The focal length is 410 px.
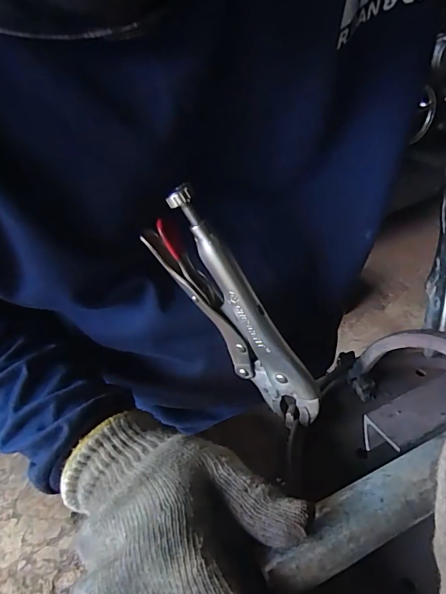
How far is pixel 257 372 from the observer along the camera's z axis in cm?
27.9

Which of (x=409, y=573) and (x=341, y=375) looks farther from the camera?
(x=341, y=375)

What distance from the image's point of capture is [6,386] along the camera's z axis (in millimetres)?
275

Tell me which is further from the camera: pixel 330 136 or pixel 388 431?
pixel 330 136

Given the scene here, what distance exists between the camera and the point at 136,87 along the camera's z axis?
178 millimetres

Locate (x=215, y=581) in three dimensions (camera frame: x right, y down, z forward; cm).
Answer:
(-0.3, 12.8, 18.3)

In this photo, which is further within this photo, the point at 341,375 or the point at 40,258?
the point at 341,375

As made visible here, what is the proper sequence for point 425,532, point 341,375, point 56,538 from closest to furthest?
point 425,532, point 341,375, point 56,538

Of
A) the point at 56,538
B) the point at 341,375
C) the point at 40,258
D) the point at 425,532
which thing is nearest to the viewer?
the point at 40,258

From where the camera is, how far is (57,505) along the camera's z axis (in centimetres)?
113.1

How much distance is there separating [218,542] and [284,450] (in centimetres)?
10.1

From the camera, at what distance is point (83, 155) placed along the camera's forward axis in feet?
0.614

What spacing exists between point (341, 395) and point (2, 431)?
248 millimetres

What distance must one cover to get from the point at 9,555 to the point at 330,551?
1.120 m

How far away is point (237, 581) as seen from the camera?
0.185 metres

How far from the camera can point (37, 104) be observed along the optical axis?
0.172 metres

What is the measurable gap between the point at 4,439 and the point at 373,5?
0.320 metres

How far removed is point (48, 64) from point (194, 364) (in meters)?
0.204

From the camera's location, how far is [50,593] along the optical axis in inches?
37.14

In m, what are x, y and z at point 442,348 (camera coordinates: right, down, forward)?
(0.129, 0.030, 0.239)

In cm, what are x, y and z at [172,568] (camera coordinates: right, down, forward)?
(-2.3, 12.5, 18.7)

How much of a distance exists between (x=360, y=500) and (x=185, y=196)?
7.37 inches

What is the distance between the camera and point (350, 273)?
0.290 meters
